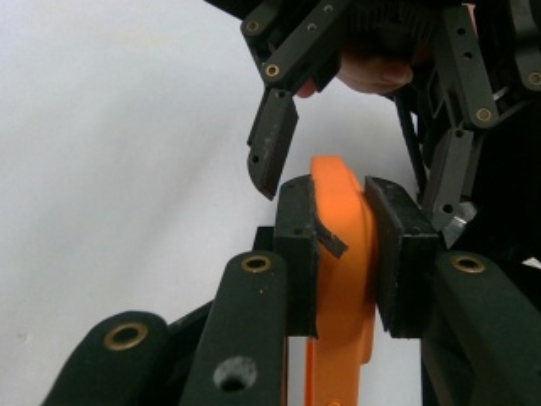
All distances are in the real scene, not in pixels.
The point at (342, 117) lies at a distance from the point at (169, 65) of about 19 cm.
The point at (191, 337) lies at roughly 7 cm from the camera.
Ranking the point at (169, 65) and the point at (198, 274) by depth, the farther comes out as the point at (169, 65).
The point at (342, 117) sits 41 cm from the camera.
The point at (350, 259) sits 9 cm from the camera.
